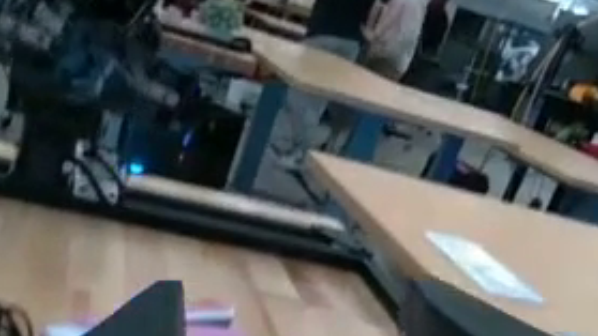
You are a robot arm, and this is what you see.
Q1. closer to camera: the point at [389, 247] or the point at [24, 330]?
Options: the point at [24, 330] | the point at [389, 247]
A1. the point at [24, 330]

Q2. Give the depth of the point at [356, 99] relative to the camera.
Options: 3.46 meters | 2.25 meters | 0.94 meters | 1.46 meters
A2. 2.25 meters

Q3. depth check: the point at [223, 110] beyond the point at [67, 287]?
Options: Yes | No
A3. Yes

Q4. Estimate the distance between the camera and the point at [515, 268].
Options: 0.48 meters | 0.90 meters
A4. 0.90 meters

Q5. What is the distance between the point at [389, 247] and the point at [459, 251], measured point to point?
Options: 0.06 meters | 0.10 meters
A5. 0.10 meters

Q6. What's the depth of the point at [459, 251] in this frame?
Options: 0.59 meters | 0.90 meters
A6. 0.90 meters

